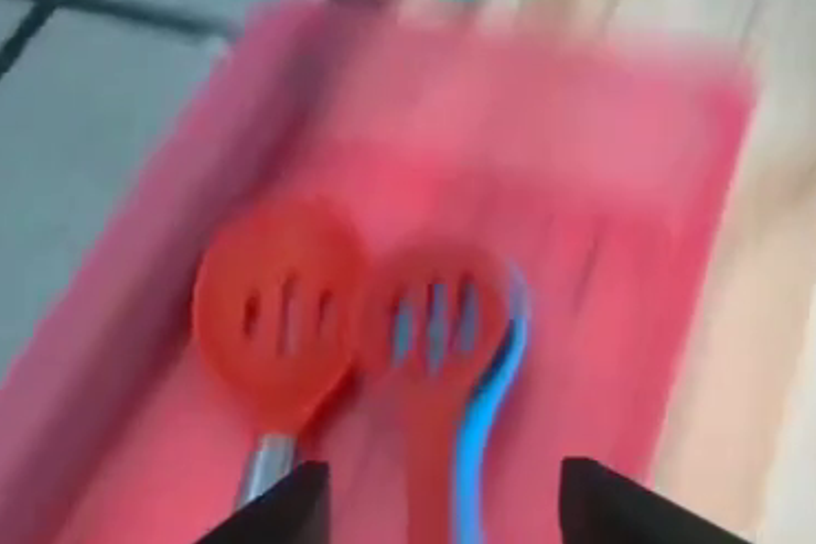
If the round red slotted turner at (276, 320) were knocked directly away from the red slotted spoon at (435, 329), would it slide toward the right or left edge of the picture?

left

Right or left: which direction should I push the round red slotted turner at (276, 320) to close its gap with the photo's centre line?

right

